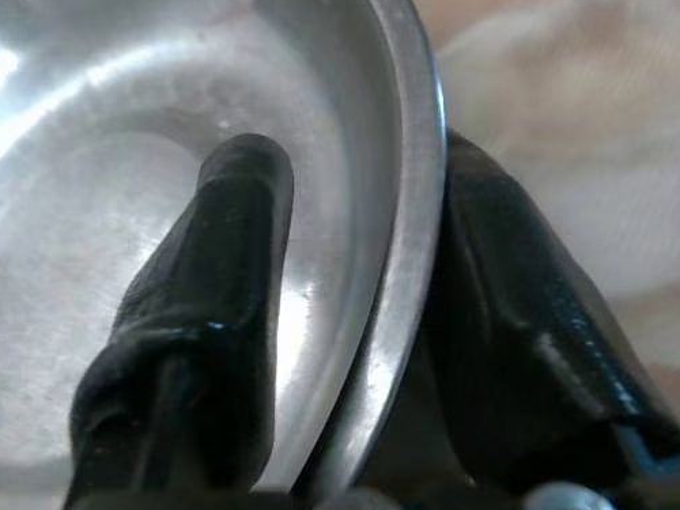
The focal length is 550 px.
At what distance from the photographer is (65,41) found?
0.543 feet

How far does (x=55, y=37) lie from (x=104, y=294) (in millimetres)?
87

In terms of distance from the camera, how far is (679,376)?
8.8 cm

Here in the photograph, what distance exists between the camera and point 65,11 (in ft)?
0.526

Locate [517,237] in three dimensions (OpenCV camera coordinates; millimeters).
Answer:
(21, -2, 64)

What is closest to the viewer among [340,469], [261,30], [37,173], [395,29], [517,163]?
[340,469]

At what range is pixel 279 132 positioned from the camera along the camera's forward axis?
13.5 cm

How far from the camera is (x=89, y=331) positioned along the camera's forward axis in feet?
0.447

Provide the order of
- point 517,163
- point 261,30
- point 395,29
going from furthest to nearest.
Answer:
1. point 261,30
2. point 517,163
3. point 395,29

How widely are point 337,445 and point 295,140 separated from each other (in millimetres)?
83

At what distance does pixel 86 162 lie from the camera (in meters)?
0.164

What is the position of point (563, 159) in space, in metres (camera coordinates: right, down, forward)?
(0.045, -0.019, 0.109)

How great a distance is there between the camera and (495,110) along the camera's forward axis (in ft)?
0.390

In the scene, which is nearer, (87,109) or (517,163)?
(517,163)

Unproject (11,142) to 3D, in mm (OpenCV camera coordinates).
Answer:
(-107, -37, 175)

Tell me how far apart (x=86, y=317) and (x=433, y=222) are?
10.5 centimetres

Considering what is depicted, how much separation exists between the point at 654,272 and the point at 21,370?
14.5cm

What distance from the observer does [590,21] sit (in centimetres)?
11.9

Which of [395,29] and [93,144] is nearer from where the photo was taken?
[395,29]

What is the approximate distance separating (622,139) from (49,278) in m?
0.145

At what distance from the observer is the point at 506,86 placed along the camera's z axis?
0.395 feet

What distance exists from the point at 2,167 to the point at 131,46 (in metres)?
0.059

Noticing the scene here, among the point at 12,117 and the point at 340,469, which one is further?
the point at 12,117
